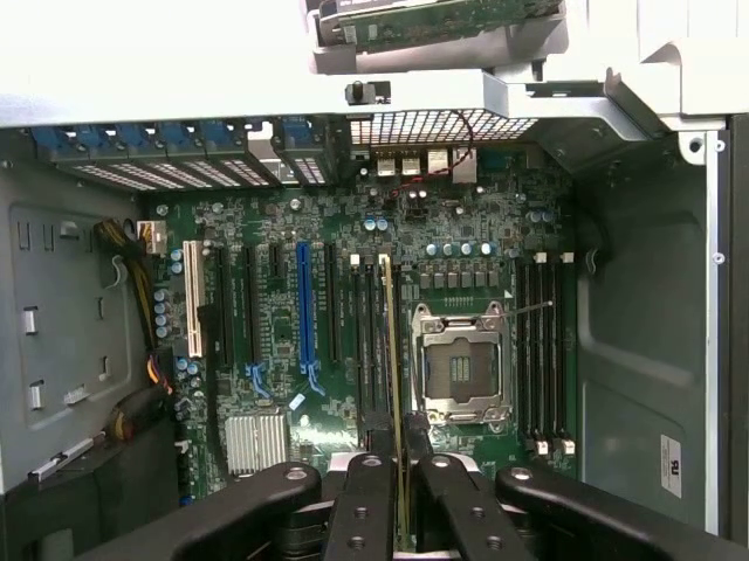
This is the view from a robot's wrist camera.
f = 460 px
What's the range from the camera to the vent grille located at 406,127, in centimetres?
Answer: roughly 27.7cm
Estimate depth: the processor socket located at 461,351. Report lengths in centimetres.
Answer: roughly 35.3cm
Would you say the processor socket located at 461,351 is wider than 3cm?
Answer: yep
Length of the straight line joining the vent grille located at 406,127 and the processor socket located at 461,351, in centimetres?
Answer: roughly 17.1cm
